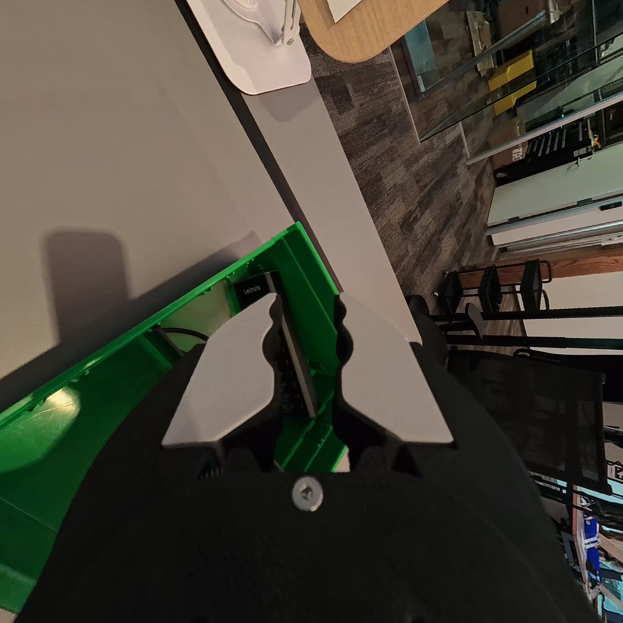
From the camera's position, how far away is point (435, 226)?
2429 millimetres

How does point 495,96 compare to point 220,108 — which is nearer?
point 220,108

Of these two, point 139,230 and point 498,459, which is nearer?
point 498,459

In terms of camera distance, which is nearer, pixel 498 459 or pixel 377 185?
pixel 498 459

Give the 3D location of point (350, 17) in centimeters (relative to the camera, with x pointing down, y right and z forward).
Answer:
(-24.5, 3.3, 21.7)

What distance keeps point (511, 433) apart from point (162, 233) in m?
1.403

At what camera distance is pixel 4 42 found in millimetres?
189

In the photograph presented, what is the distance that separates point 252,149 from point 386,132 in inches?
80.58

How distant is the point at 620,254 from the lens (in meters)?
1.917

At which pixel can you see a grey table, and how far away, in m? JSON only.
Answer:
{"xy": [135, 135], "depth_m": 0.242}

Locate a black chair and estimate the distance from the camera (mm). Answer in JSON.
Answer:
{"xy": [539, 404], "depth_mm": 1082}

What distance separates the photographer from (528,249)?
3.812 metres

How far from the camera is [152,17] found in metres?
0.255

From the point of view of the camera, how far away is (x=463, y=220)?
116.37 inches

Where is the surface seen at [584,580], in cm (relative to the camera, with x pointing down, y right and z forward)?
(302.9, 306.9, 294.1)

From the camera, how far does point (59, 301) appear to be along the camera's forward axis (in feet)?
0.669

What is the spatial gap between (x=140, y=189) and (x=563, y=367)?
1.532 m

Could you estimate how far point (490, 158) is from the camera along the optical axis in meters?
3.860

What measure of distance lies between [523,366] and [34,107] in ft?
5.093
